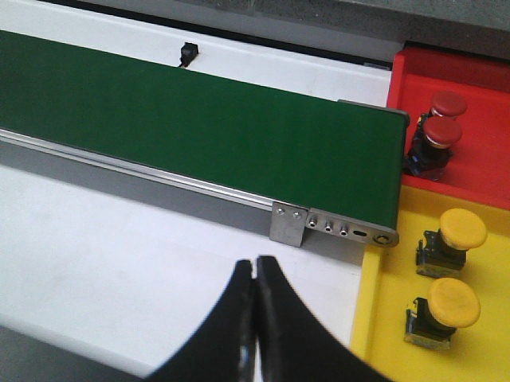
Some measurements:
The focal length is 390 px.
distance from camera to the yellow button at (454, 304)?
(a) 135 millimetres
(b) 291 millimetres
b
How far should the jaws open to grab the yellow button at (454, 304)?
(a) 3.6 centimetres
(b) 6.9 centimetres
a
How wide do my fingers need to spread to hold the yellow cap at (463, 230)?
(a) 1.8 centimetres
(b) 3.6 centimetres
b
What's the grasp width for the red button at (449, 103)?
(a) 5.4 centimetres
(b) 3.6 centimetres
b
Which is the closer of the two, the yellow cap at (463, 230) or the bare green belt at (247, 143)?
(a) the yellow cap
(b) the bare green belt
a
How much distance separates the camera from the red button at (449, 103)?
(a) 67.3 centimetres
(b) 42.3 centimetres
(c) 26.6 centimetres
b
